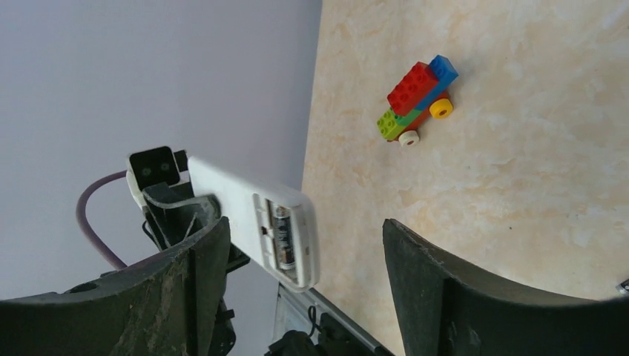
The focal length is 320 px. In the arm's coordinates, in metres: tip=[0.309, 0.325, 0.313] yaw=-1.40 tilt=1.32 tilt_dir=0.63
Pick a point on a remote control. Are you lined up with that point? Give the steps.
Remote control: pixel (257, 219)
Spot straight below the gripper: (315, 224)
Error right in the picture ≈ -0.039 m
Error up in the picture ≈ 0.004 m
Picture right, in the arm's axes = (cos(yaw), sin(yaw)) = (cos(-1.40), sin(-1.40)) = (0.170, -0.985)
Picture up, in the arm's axes = (-sin(yaw), cos(yaw)) = (0.985, 0.170)
Move = error right × picture right + error up × picture up = -0.039 × (0.170, -0.985) + 0.004 × (0.985, 0.170) = (-0.003, 0.039) m
Target = tip + move = (0.309, 0.325) + (-0.003, 0.039) = (0.306, 0.364) m
Length of the move = √((-0.003)² + 0.039²) = 0.039 m
Lined up (within 0.02 m)? 0.039 ≥ 0.02, so no
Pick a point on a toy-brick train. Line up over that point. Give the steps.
Toy-brick train: pixel (417, 101)
Spot straight below the gripper: (315, 224)
Error right in the picture ≈ -0.130 m, after correcting for the viewing angle (in raw pixels, the point is right of the landing spot)
Error up in the picture ≈ 0.168 m
Picture right, in the arm's axes = (cos(yaw), sin(yaw)) = (cos(-1.40), sin(-1.40)) = (0.170, -0.985)
Picture up, in the arm's axes = (-sin(yaw), cos(yaw)) = (0.985, 0.170)
Move = error right × picture right + error up × picture up = -0.130 × (0.170, -0.985) + 0.168 × (0.985, 0.170) = (0.143, 0.157) m
Target = tip + move = (0.309, 0.325) + (0.143, 0.157) = (0.452, 0.482) m
Length of the move = √(0.143² + 0.157²) = 0.212 m
Lined up to begin with (within 0.02 m)? 0.212 ≥ 0.02, so no
